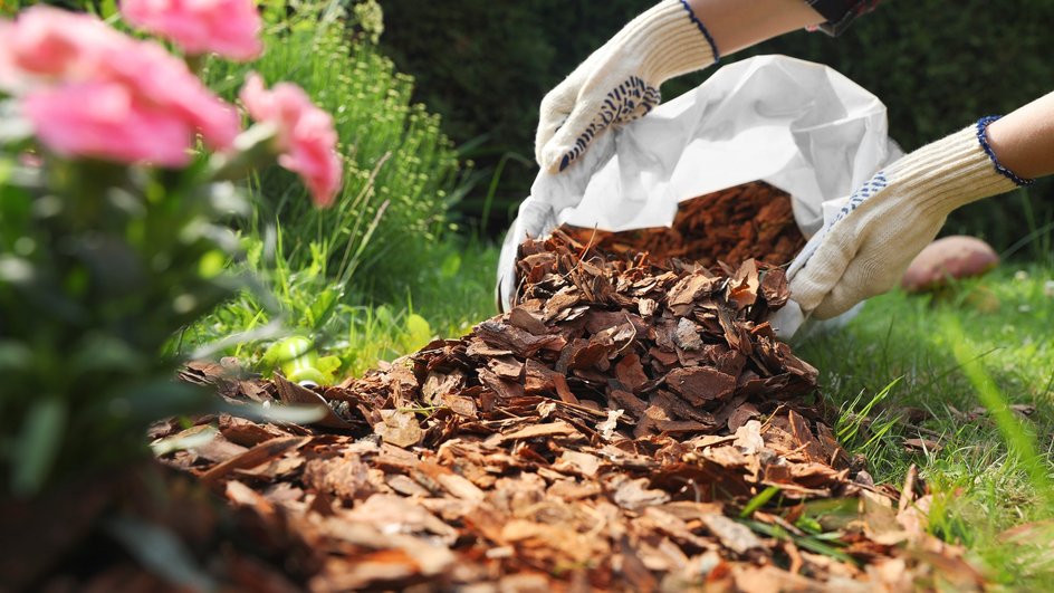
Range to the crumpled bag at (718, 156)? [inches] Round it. 44
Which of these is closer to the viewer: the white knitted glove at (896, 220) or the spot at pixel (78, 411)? spot at pixel (78, 411)
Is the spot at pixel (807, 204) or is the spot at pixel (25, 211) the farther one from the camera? spot at pixel (807, 204)
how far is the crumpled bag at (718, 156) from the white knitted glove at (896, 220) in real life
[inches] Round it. 7
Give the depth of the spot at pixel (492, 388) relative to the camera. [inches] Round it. 36
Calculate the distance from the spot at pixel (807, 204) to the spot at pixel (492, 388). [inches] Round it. 14
